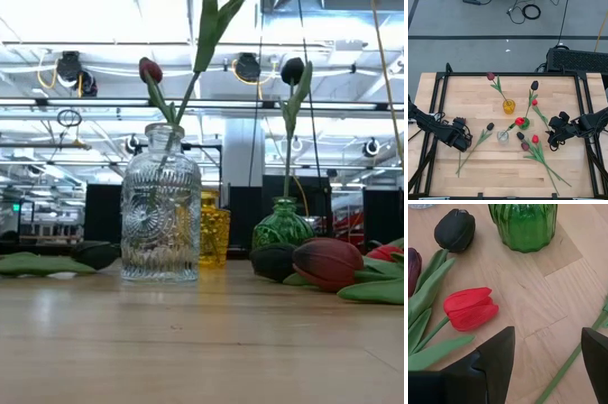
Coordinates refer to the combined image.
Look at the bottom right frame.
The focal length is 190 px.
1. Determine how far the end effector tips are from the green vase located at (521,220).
~10.3 centimetres.
